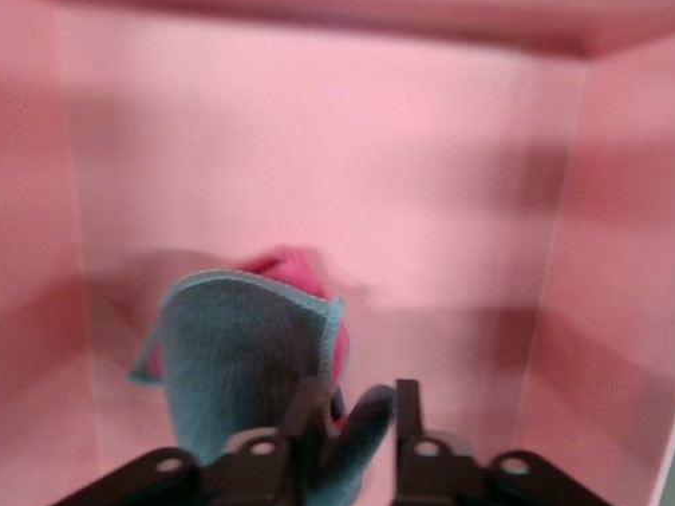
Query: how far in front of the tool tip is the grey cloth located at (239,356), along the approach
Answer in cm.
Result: 1.6 centimetres
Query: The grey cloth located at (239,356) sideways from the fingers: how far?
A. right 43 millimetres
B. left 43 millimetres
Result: B.
